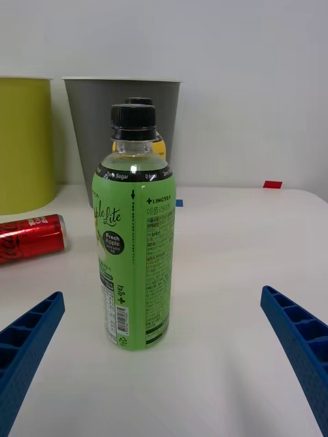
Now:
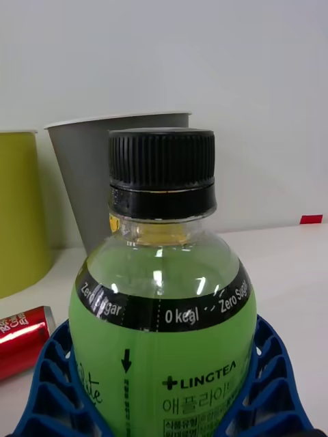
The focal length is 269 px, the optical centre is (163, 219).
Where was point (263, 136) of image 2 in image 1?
[242, 109]
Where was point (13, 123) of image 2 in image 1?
[30, 68]
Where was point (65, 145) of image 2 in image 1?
[79, 96]
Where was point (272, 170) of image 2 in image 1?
[246, 138]
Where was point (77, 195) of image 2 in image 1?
[84, 138]
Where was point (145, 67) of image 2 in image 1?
[150, 33]
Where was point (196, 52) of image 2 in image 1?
[194, 26]
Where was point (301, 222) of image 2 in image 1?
[264, 186]
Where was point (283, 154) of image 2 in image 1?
[257, 126]
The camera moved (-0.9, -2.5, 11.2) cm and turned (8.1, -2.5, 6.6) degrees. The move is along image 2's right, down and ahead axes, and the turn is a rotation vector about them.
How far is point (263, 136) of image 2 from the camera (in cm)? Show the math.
Match in image 1: (242, 109)
Lens distortion: small
With the camera's turn undone = (242, 109) rotated by (-8.1, 2.5, -6.6) degrees = (240, 142)
Parallax in x = 240 - 263 = -23 px
Pixels from centre = 240 - 163 = 77 px
Depth = (focal length · move right - pixels from centre · move ahead) / parallax = (269 · (-0.9) - 77 · 11.2) / (-23) = (-242.1 - 862.4) / (-23) = -1104.5 / (-23) = 48.0 cm
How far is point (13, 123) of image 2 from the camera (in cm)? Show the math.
Match in image 1: (30, 68)
Lens distortion: small
With the camera's turn undone = (30, 68) rotated by (-8.1, 2.5, -6.6) degrees = (39, 131)
Parallax in x = 39 - 13 = 26 px
Pixels from centre = 39 - 163 = -124 px
Depth = (focal length · move right - pixels from centre · move ahead) / parallax = (269 · (-0.9) - (-124) · 11.2) / 26 = (-242.1 - (-1388.8)) / 26 = 1146.7 / 26 = 44.1 cm
